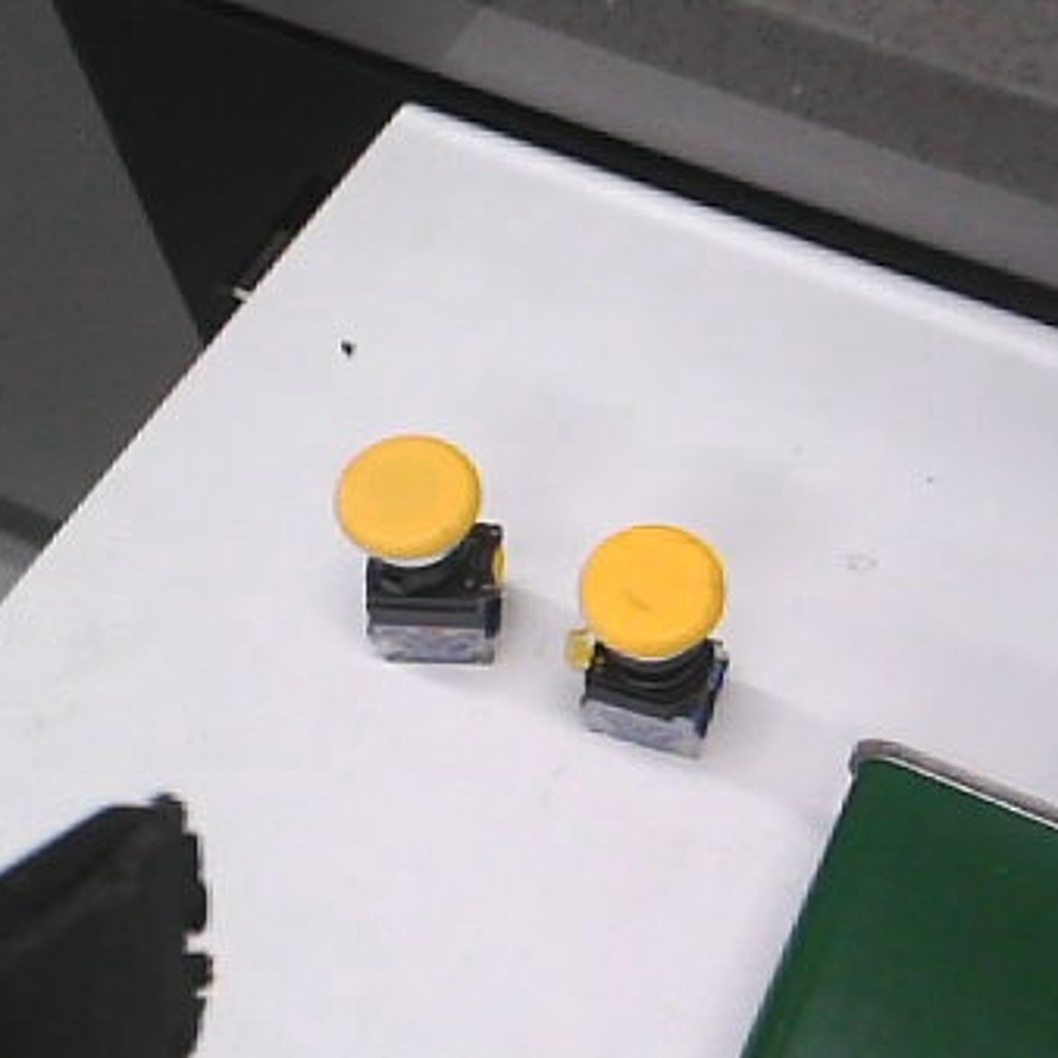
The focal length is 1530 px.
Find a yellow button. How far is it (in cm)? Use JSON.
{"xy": [652, 580], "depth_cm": 38.9}
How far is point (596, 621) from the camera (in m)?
0.383
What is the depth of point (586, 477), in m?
0.493
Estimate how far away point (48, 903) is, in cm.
9.7
